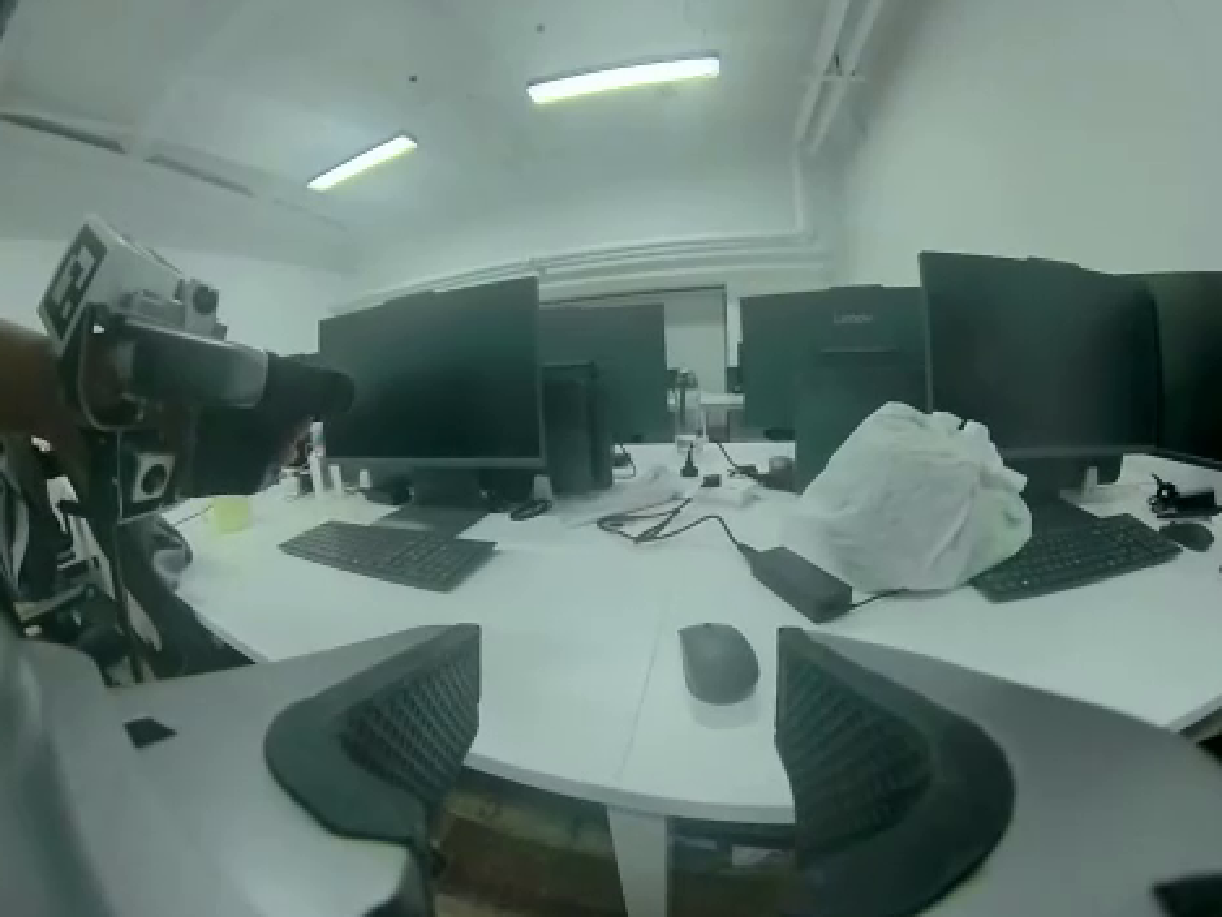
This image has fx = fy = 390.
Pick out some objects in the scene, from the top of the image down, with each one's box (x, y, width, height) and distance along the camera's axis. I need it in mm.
- black computer monitor: [320, 276, 225, 196]; 667 mm
- black computer monitor: [740, 287, 185, 145]; 869 mm
- black computer monitor: [539, 302, 133, 141]; 941 mm
- black computer tower: [542, 362, 70, 133]; 786 mm
- white plastic bag: [782, 404, 250, 187]; 361 mm
- black keyboard: [279, 521, 216, 70]; 525 mm
- black power adapter: [745, 547, 107, 76]; 376 mm
- black computer mouse: [680, 623, 81, 83]; 298 mm

